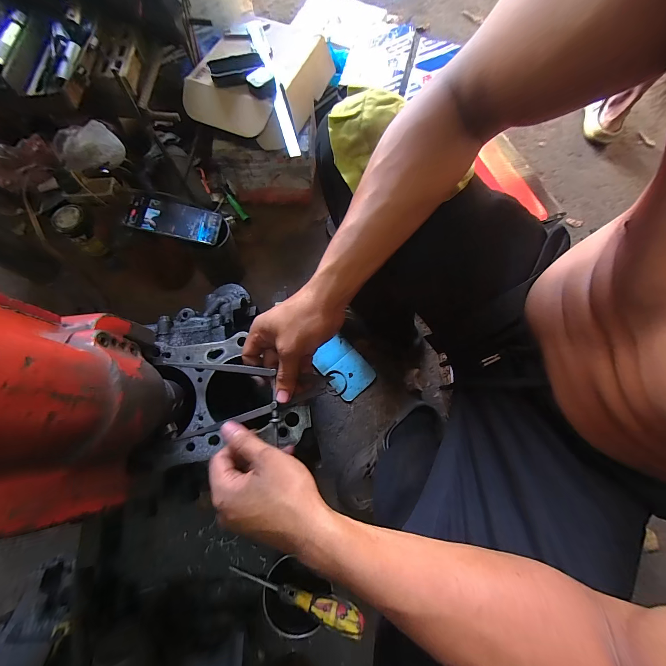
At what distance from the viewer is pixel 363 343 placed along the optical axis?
2.294 ft

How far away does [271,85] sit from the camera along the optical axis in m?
0.579

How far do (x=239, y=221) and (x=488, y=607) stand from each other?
82.6cm

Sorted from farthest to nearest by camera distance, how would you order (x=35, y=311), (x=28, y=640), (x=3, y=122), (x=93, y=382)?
(x=3, y=122), (x=28, y=640), (x=35, y=311), (x=93, y=382)

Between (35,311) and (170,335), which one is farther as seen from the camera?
(170,335)

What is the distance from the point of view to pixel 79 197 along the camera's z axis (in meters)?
0.597

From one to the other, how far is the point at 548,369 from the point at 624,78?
0.234 metres

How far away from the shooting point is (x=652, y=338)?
0.211m

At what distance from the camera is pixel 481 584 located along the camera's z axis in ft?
0.695

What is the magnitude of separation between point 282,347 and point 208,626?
0.506m

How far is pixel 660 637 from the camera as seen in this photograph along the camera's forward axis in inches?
6.40

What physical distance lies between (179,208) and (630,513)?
80.1 cm

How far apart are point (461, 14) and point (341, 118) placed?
1.225 m

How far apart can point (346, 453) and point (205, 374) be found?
39.2 centimetres

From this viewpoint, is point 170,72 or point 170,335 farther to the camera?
point 170,72

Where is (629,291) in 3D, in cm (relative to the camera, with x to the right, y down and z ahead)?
(23.0, -3.2, 22.6)

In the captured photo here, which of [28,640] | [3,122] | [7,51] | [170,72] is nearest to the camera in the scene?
[7,51]

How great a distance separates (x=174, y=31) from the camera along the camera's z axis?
0.522m

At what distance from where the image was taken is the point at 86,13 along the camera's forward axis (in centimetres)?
46.3

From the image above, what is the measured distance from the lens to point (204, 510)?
60.5 centimetres

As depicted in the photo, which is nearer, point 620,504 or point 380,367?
point 620,504

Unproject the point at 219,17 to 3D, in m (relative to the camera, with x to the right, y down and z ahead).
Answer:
(-0.296, -0.823, 0.759)

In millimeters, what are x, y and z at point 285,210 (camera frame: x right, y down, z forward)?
(-128, -330, 788)
